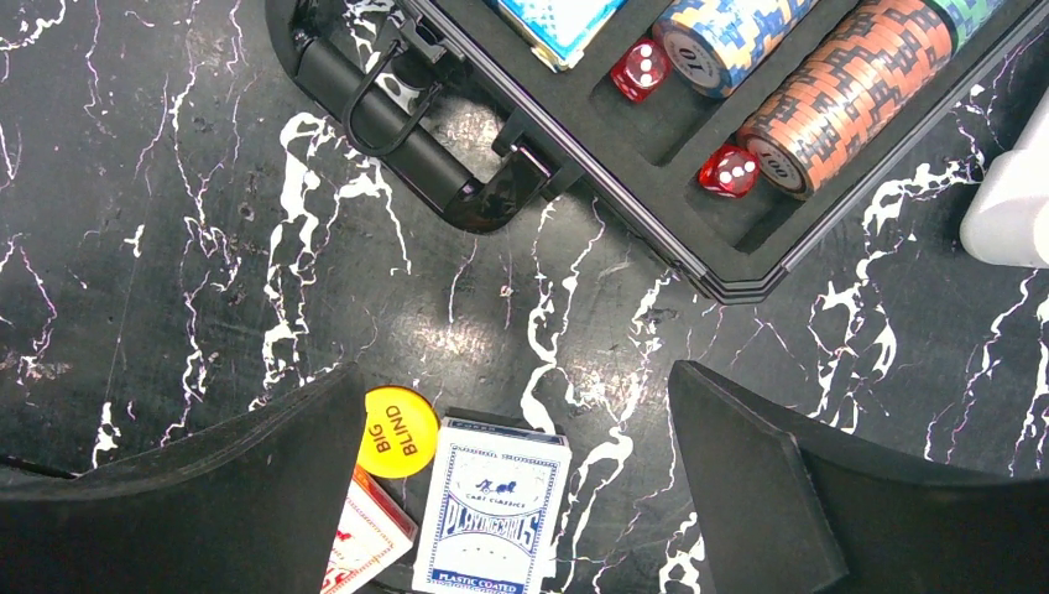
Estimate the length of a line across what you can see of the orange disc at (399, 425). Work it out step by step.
True size: about 5.0 cm
Edge pixels: (393, 479), (405, 387)
Size in pixels = sqrt((405 - 393)^2 + (479 - 387)^2) = 93 px
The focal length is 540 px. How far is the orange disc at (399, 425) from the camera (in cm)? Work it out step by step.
Depth = focal length * true size / size in pixels = 540 * 5.0 / 93 = 29.0 cm
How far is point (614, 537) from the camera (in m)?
0.293
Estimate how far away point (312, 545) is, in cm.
11.0
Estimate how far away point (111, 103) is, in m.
0.251
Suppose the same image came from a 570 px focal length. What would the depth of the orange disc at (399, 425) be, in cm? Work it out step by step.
Depth = focal length * true size / size in pixels = 570 * 5.0 / 93 = 30.6 cm
